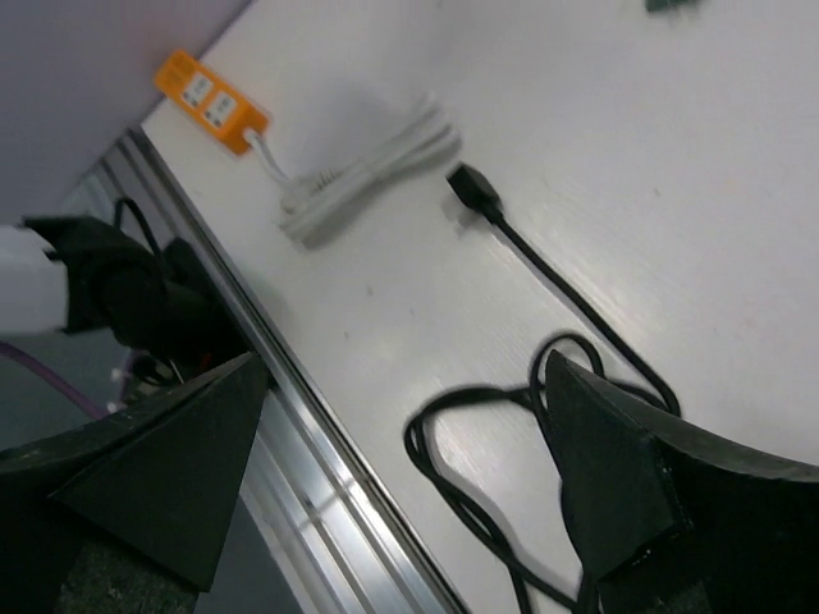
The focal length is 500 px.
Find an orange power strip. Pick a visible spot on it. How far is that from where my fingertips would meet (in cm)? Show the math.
Where the fingertips would meet: pixel (401, 366), depth ~ 14.9 cm
Orange power strip: pixel (202, 95), depth ~ 51.2 cm
Ahead = object depth - fingertip depth = 51.2 - 14.9 = 36.3 cm
Right of the fingertips ~ -21.7 cm
Down from the fingertips ~ -23.4 cm
Straight-line distance = sqrt(ahead**2 + right**2 + down**2) = sqrt(36.3**2 + (-21.7)**2 + (-23.4)**2) = 48.3 cm
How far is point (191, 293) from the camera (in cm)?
42.7
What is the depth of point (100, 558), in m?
0.07
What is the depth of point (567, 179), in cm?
36.9
